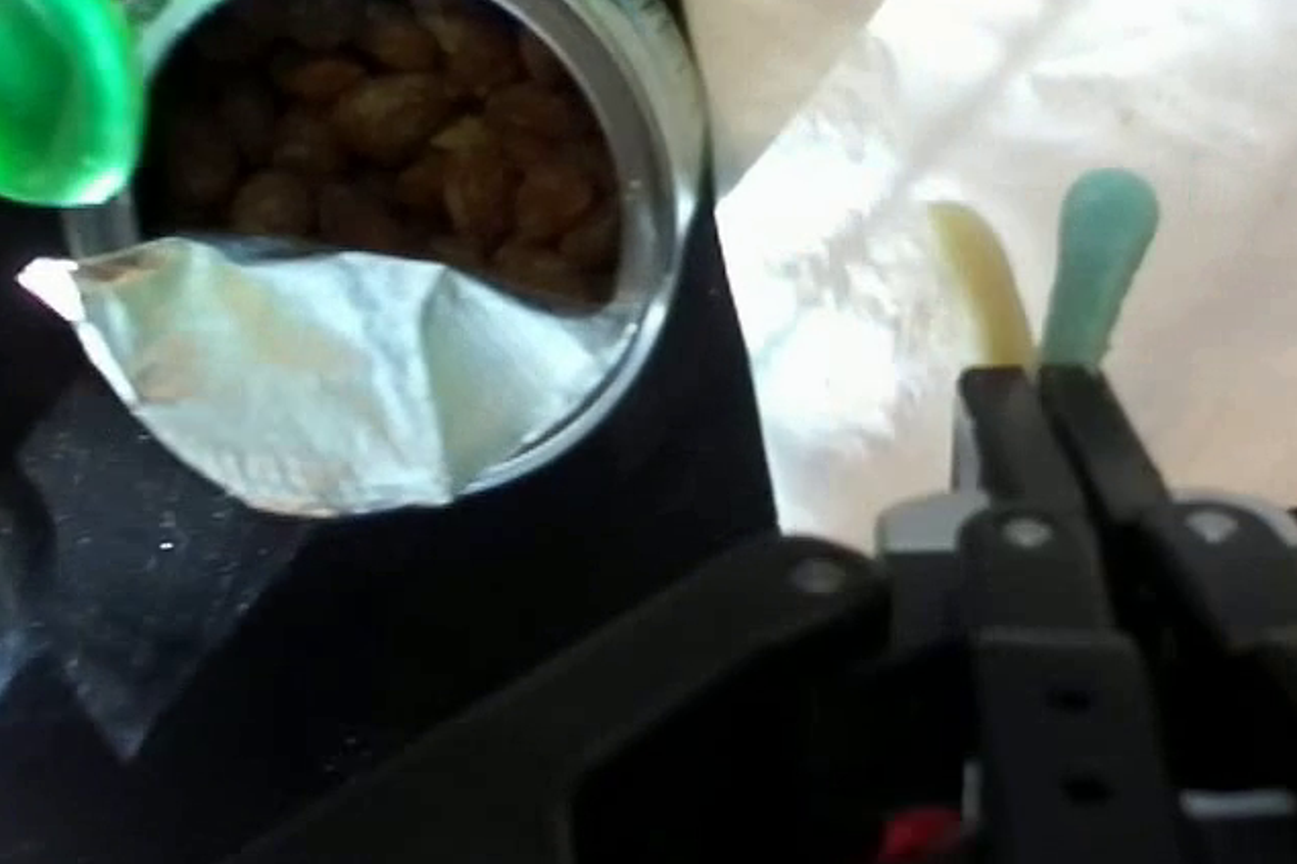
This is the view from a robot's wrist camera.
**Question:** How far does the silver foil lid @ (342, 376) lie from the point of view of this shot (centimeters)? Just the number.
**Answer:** 20.1

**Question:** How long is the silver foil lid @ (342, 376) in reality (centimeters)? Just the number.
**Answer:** 6.4

